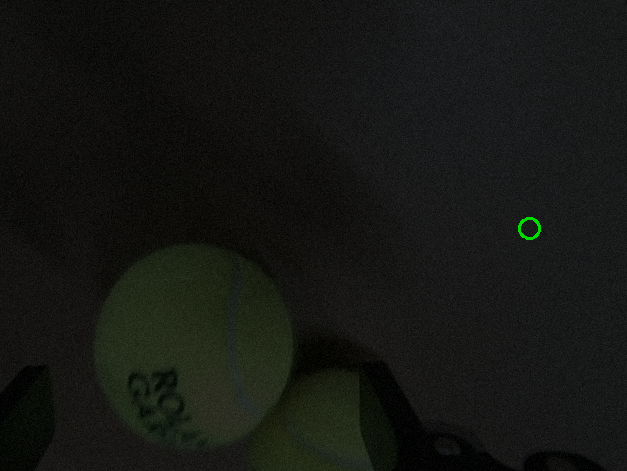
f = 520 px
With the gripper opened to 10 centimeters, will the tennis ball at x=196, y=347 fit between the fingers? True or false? true
